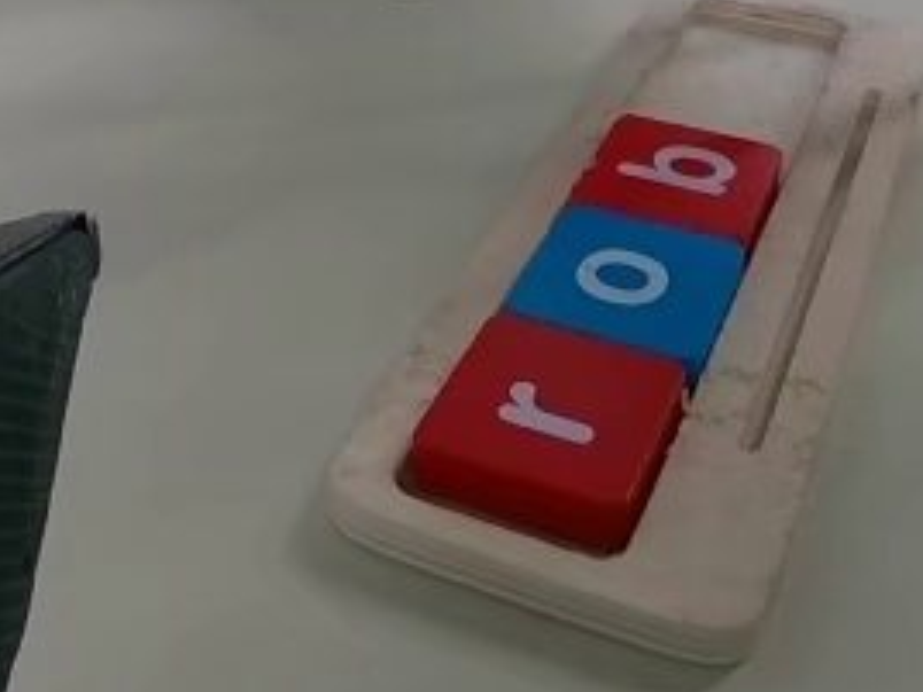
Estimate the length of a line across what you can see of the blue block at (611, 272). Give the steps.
True size ≈ 3.0 cm
Opposite edges: (541, 245), (723, 316)
Apparent size = √((723 - 541)² + (316 - 245)²) = 195 px
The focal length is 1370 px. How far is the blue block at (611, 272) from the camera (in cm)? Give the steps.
Distance from the camera = focal length · true size / apparent size = 1370 · 3.0 / 195 = 21.1 cm
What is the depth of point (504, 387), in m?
0.183
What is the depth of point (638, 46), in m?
0.281
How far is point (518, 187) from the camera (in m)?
0.243
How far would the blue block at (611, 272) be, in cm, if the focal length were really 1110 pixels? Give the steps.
Distance from the camera = focal length · true size / apparent size = 1110 · 3.0 / 195 = 17.1 cm
